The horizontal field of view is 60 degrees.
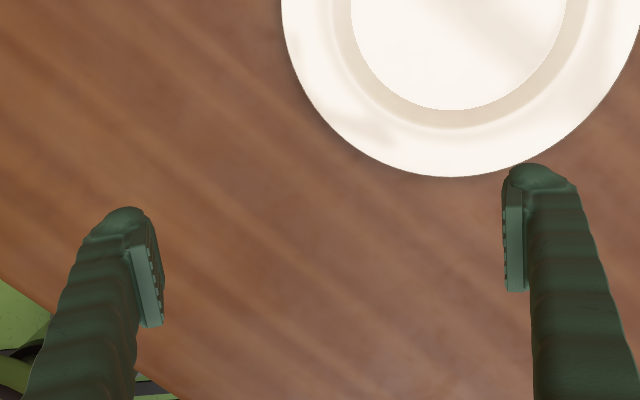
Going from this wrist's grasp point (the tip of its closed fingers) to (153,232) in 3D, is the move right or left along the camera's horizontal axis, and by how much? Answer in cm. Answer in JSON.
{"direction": "left", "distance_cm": 7.1}

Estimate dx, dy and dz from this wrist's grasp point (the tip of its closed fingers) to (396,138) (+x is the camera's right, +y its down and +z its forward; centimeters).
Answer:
(6.1, -6.4, 22.9)

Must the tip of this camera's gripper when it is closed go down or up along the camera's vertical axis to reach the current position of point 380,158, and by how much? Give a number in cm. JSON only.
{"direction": "up", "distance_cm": 4.8}

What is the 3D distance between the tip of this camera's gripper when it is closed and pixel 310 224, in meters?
0.271

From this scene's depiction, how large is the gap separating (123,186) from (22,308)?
0.574m

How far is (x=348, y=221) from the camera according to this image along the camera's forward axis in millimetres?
502

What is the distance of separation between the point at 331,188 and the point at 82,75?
0.236 m

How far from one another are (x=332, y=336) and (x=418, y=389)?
0.103 m

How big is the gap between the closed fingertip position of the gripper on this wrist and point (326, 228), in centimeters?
27.2

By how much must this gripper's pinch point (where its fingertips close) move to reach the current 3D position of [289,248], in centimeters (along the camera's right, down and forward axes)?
(-3.2, 3.2, 27.8)

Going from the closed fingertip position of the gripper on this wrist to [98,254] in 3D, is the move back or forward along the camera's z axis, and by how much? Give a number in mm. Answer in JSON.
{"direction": "back", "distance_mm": 36}

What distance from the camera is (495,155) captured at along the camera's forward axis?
0.462m

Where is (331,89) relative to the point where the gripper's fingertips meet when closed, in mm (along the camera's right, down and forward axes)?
(6, -103, 219)

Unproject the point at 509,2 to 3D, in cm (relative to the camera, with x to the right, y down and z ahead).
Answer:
(15.0, -15.7, 43.9)

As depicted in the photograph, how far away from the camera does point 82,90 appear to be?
1.568ft

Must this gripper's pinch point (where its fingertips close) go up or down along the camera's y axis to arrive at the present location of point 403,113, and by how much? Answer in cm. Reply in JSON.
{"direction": "up", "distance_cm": 8.5}

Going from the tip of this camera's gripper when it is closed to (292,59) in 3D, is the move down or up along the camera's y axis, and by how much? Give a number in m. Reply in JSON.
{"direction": "up", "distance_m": 0.126}

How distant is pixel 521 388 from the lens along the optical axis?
0.544 metres

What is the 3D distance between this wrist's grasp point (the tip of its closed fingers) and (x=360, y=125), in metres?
0.240

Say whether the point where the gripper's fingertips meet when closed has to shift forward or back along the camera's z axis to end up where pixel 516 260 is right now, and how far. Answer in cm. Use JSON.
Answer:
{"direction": "back", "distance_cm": 4.2}
